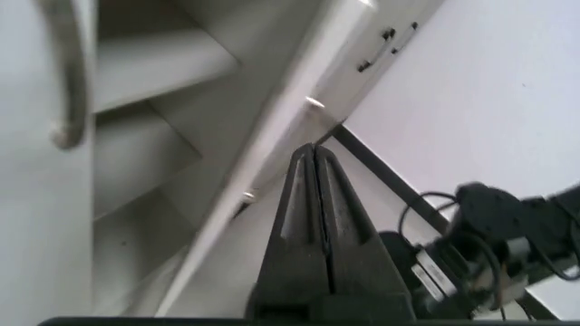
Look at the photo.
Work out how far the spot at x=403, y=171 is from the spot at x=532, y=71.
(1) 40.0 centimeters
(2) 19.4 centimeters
(1)

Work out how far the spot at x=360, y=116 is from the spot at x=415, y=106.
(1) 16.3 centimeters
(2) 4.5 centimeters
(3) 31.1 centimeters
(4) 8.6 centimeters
(1)

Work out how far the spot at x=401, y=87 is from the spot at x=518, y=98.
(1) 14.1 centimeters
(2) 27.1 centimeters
(2)

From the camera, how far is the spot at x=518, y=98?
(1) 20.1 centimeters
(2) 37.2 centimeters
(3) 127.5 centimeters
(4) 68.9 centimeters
(4)

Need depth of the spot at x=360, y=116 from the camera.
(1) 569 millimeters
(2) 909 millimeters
(2)

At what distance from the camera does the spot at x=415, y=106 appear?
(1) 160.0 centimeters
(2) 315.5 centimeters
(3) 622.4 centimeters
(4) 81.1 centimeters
(4)

